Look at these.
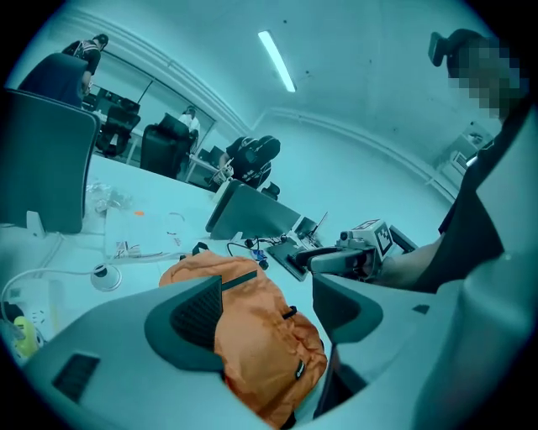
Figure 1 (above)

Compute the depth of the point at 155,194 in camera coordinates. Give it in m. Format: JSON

{"estimate_m": 0.5}

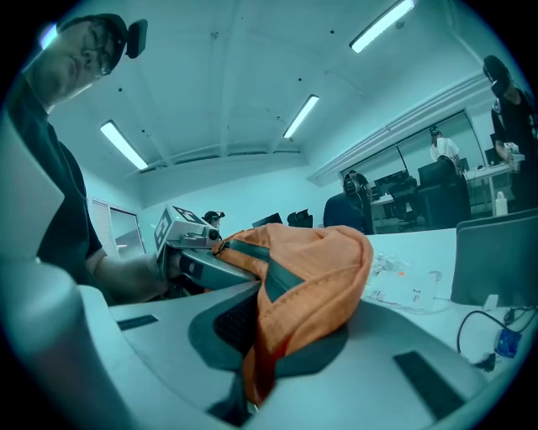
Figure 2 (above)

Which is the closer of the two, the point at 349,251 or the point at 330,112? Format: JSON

{"estimate": "point at 349,251"}

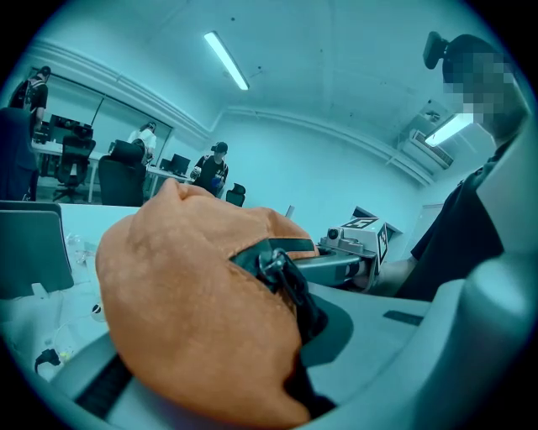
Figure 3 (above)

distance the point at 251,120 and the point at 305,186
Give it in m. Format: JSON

{"estimate_m": 2.0}

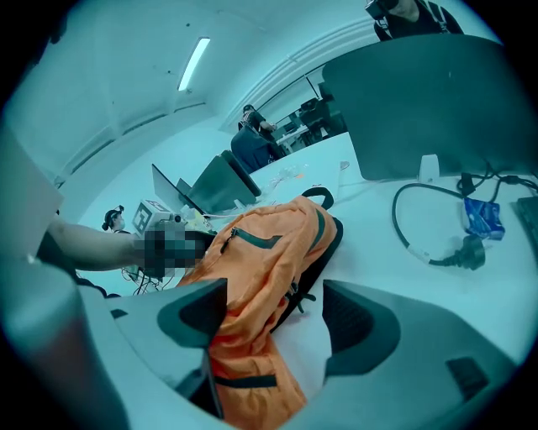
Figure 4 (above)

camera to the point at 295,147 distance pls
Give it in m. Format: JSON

{"estimate_m": 3.2}

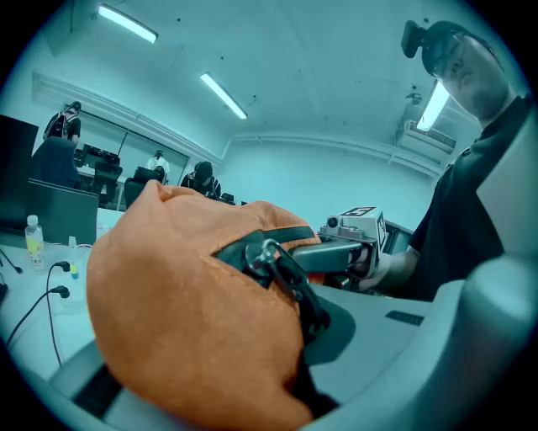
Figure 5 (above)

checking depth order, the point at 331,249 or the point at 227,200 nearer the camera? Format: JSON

{"estimate": "point at 331,249"}

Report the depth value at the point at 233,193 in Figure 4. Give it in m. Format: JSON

{"estimate_m": 0.6}

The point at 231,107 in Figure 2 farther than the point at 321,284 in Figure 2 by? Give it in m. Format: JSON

{"estimate_m": 1.9}

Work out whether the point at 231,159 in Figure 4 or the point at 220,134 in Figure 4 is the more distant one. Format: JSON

{"estimate": "point at 220,134 in Figure 4"}

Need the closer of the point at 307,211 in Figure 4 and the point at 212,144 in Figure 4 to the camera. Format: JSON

{"estimate": "point at 307,211 in Figure 4"}

